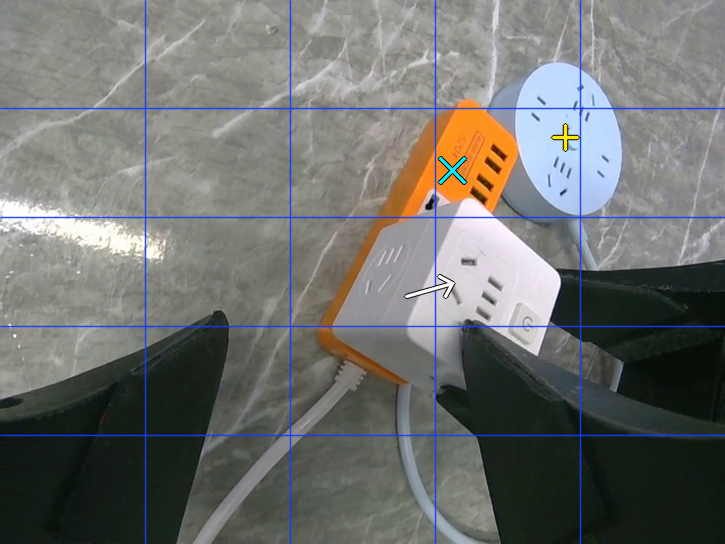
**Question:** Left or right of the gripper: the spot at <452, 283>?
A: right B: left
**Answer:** A: right

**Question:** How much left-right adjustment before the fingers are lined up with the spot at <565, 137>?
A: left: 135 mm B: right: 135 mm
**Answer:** B: right: 135 mm

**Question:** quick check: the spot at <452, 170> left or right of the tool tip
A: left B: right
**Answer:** B: right

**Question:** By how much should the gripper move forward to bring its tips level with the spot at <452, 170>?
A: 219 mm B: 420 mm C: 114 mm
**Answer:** C: 114 mm

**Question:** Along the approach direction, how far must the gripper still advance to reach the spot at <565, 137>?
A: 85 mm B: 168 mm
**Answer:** B: 168 mm

